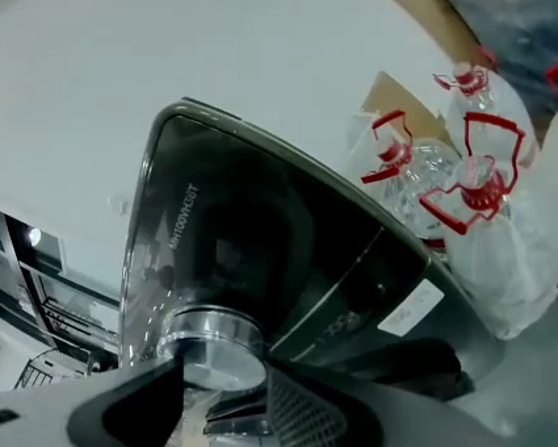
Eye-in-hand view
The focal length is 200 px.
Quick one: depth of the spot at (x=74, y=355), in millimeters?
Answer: approx. 1866 millimeters
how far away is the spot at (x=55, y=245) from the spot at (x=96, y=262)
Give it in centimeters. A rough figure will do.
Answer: approx. 52 centimeters
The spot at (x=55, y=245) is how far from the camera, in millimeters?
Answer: approx. 1112 millimeters
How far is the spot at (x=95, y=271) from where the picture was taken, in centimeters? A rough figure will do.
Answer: approx. 127 centimeters
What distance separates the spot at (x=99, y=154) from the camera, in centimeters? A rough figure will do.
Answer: approx. 65 centimeters
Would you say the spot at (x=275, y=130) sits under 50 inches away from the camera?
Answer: yes
